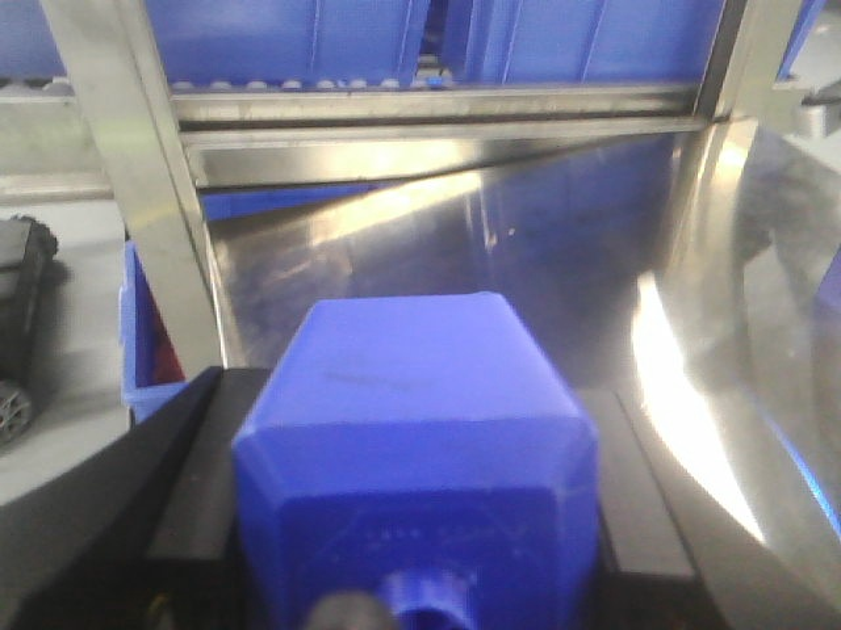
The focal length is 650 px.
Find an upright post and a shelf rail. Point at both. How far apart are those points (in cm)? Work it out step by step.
Upright post: pixel (125, 196), depth ~ 53.7 cm
Shelf rail: pixel (434, 110), depth ~ 65.1 cm
Offset in the image plane ~ 27.8 cm
Depth offset = 65.1 - 53.7 = 11.4 cm
Total distance = sqrt(offset in the image plane**2 + depth offset**2) = sqrt(27.8**2 + 11.4**2) = 30.0 cm
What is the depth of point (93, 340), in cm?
149.0
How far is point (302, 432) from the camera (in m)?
0.07
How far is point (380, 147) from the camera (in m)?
0.61
